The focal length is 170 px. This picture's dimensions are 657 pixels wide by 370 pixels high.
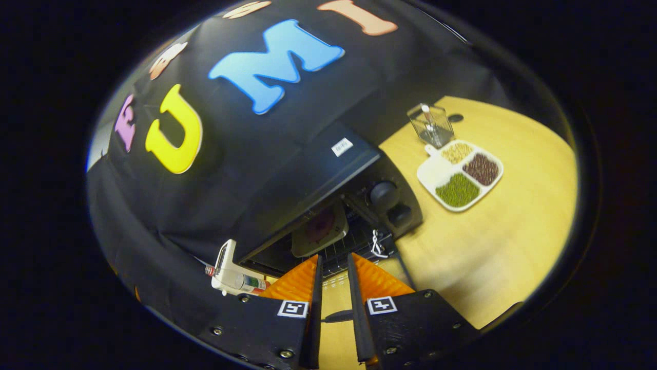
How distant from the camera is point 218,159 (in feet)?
1.366

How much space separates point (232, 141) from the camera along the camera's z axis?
0.399 meters

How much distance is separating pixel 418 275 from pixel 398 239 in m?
0.096

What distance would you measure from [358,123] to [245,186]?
420mm

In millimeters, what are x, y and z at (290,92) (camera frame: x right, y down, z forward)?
(-103, -288, 355)

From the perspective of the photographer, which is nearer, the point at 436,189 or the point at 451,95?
the point at 436,189

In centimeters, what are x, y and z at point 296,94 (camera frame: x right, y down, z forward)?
(-8.6, -28.1, 36.2)

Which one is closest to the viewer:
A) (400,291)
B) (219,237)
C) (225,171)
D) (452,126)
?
(400,291)

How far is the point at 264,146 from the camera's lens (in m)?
0.431

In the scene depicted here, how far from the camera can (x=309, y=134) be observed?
0.434 metres

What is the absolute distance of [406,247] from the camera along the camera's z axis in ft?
0.875

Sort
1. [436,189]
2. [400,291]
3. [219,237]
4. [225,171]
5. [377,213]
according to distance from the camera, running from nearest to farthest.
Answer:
[400,291] < [377,213] < [436,189] < [225,171] < [219,237]

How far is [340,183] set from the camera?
19.3 cm

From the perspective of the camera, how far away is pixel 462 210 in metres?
0.225

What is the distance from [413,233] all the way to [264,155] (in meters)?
0.445

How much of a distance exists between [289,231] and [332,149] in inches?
6.50

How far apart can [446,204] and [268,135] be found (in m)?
0.466

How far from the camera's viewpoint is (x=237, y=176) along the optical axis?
1.521ft

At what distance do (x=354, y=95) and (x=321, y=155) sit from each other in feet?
0.865

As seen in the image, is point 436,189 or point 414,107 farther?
point 414,107

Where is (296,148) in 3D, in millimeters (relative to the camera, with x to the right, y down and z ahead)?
(-96, -131, 454)

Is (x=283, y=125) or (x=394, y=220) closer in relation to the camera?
(x=394, y=220)

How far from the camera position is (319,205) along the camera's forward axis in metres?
0.199
